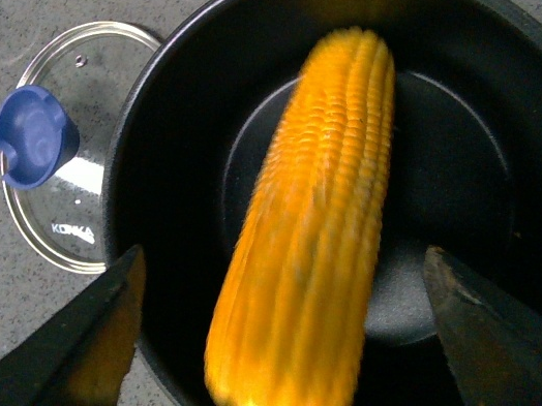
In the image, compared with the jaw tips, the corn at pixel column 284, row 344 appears lower.
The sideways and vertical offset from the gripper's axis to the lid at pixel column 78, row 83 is 4.9 in left and 1.0 in down.
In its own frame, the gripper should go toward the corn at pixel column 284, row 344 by 0.2 in right and 1.9 in down.
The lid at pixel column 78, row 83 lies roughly 9.4 in from the fingertips.
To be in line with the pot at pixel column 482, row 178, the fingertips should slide 3.9 in right.
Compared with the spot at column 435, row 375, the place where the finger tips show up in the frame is higher.
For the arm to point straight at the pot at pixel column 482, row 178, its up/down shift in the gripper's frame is 1.1 in down.
